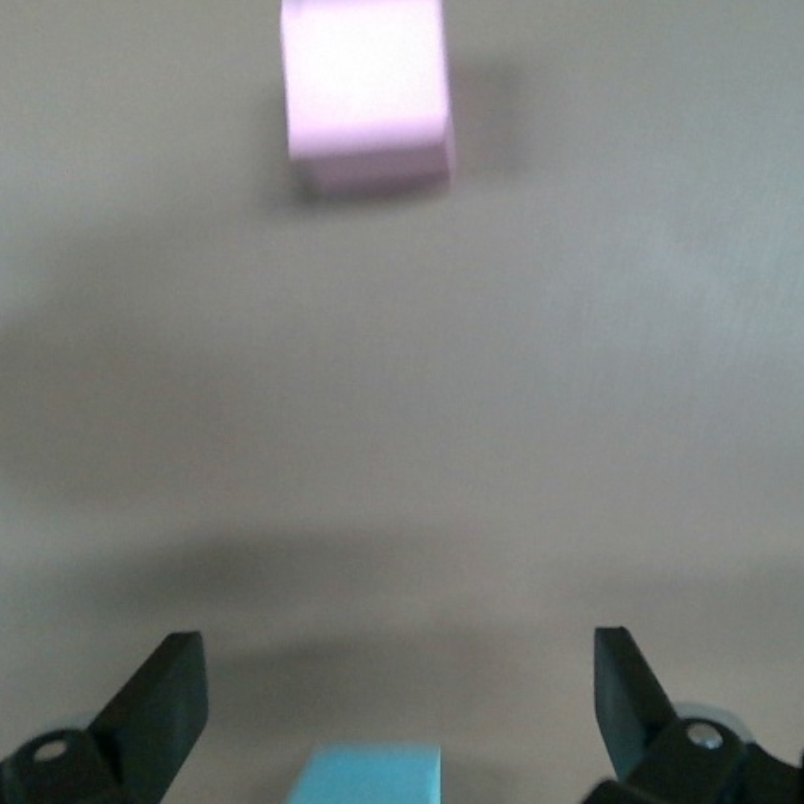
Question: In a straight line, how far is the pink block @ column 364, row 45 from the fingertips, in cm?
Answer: 22.1 centimeters

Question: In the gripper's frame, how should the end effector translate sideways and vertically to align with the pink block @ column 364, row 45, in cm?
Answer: left: 2.0 centimeters; up: 18.6 centimeters

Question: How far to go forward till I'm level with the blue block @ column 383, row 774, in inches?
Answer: 4.7 inches

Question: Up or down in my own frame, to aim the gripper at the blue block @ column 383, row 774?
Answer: down

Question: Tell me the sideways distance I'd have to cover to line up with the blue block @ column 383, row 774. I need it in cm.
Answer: left: 1.6 centimeters

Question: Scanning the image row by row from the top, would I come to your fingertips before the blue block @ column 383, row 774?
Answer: yes

